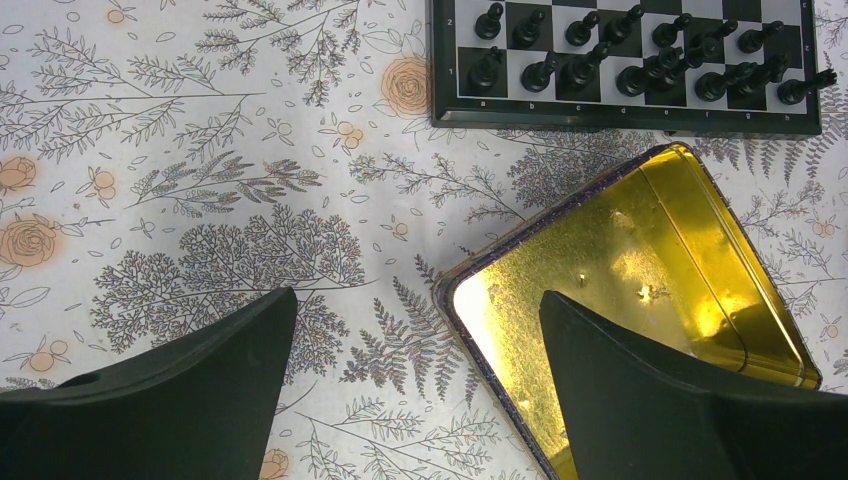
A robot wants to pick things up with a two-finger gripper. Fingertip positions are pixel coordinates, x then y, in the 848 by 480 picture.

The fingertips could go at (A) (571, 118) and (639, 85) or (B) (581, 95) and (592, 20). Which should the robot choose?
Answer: B

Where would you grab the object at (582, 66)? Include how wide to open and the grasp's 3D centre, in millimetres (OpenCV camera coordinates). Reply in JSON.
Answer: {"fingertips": [[566, 52], [603, 83]], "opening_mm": 31, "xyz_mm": [100, -111, 269]}

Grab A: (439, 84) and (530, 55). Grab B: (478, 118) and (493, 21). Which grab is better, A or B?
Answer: B

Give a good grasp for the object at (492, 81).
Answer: [[480, 108], [491, 31]]

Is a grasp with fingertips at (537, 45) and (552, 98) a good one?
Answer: Yes

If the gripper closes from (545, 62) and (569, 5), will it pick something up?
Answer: No

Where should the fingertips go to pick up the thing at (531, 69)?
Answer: [[526, 101], [551, 44]]

